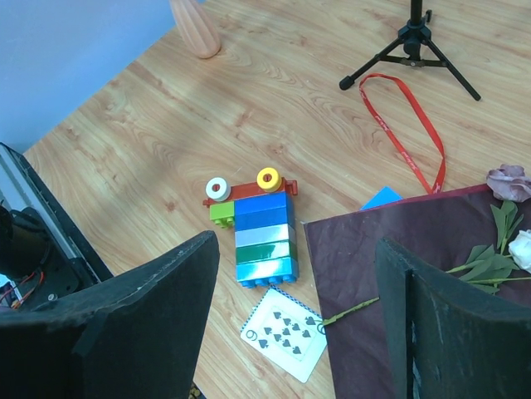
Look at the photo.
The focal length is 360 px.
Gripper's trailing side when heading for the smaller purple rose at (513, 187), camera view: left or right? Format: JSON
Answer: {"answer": "left"}
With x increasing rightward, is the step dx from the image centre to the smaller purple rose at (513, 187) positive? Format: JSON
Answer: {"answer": "yes"}
